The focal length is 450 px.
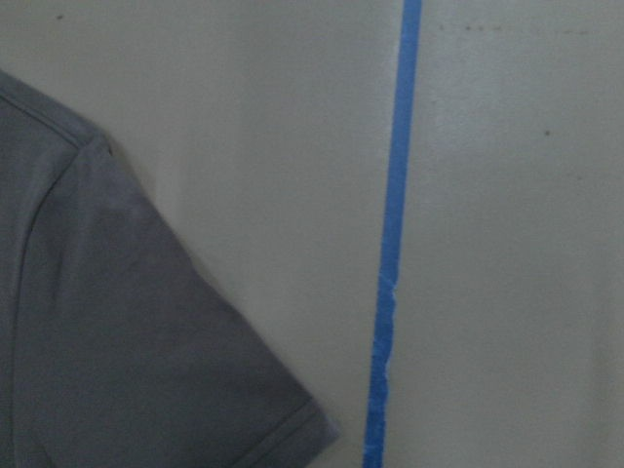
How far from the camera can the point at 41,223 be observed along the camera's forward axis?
0.857 ft

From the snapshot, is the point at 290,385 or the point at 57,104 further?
the point at 57,104

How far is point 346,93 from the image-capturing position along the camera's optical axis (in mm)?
254

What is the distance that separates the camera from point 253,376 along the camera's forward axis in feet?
0.778

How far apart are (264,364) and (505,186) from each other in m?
0.158

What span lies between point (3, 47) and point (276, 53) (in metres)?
0.175

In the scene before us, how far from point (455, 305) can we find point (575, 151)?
0.103 metres

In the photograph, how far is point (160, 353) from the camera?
0.244m

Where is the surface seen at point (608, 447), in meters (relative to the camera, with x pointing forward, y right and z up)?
(0.215, 0.142, -0.103)

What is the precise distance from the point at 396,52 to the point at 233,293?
16.3 cm

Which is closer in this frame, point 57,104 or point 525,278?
point 525,278

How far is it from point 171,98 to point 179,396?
168 mm

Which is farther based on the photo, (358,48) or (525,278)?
(358,48)

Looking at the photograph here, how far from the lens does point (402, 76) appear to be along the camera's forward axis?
0.252 metres

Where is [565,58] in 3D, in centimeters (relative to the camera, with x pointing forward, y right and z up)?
(24.4, 13.7, 9.4)

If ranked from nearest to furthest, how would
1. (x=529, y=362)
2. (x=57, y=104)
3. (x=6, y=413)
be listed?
(x=529, y=362) → (x=6, y=413) → (x=57, y=104)

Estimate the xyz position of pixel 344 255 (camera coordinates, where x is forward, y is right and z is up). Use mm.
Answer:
(242, 17, -13)

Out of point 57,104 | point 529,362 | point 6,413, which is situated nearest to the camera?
point 529,362

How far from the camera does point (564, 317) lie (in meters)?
0.226

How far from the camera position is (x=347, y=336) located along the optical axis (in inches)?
9.27

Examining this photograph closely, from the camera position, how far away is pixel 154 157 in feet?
0.856

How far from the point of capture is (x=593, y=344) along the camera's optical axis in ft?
0.730

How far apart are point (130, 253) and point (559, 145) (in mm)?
240
